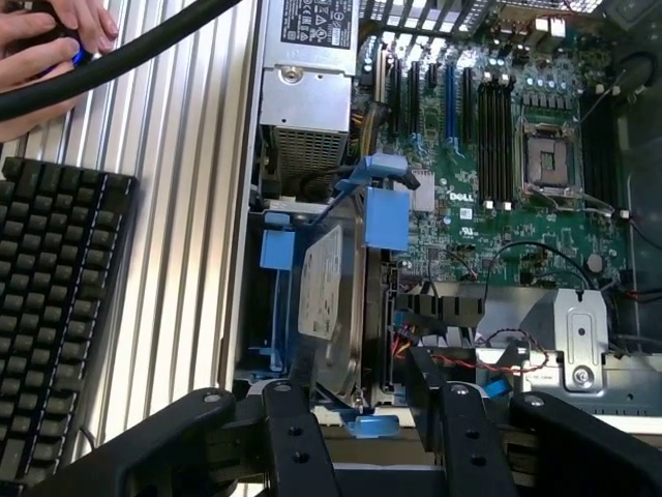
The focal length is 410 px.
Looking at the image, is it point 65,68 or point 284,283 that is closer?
point 284,283

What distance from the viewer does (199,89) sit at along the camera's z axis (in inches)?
18.28

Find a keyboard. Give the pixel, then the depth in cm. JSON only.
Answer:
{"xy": [52, 312], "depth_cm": 37.5}

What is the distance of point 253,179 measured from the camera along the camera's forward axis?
0.304 meters

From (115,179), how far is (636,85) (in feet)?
1.900

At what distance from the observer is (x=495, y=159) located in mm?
455

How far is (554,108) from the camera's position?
1.548 feet

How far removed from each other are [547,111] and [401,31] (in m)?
0.195

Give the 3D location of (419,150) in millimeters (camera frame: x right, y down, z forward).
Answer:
(98, -113, 448)

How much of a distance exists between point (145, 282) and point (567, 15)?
1.824 feet

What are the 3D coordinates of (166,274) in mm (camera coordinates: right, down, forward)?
(-174, 23, 428)

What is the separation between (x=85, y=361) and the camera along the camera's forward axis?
15.17 inches

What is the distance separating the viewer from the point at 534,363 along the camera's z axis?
343 millimetres

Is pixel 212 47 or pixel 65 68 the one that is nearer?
pixel 65 68

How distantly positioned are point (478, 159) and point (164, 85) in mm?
365

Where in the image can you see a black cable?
[146, 44]

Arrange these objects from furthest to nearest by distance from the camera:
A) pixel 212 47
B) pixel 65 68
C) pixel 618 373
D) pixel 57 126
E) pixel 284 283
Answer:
pixel 212 47 → pixel 57 126 → pixel 65 68 → pixel 618 373 → pixel 284 283

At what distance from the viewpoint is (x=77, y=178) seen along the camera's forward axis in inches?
15.77

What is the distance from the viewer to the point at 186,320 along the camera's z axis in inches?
16.64
